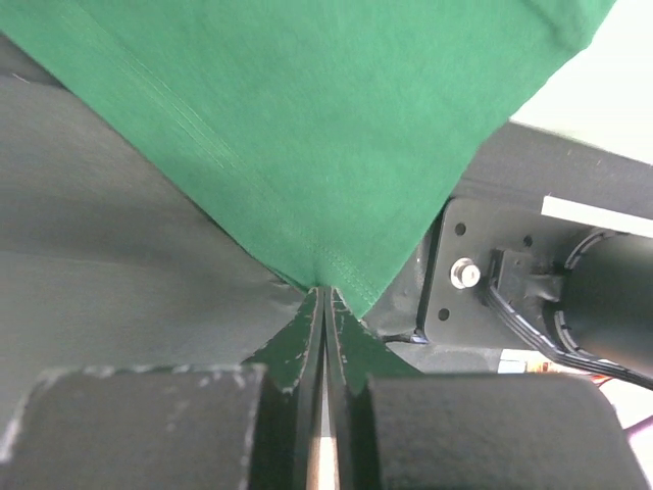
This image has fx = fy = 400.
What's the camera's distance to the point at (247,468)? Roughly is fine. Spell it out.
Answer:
one inch
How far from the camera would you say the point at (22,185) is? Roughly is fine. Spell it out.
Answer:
five inches
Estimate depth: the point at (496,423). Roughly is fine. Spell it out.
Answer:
one inch
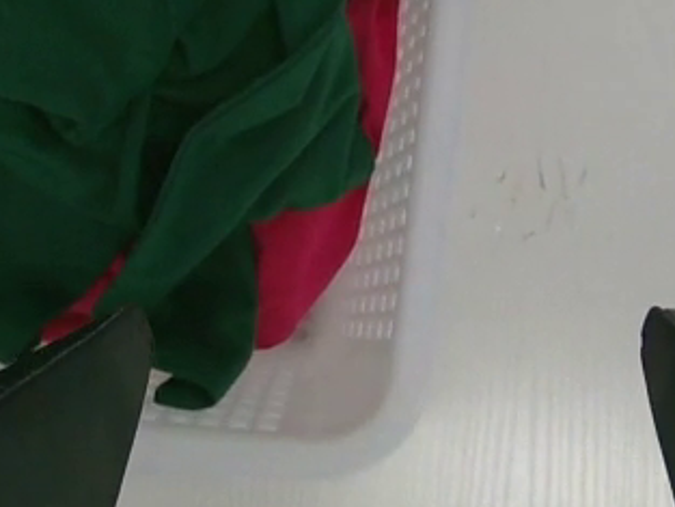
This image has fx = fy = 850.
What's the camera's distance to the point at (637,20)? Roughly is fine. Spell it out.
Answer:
sixteen inches
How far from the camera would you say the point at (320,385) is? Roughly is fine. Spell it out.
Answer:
fourteen inches
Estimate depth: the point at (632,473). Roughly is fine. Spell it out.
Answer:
fifteen inches
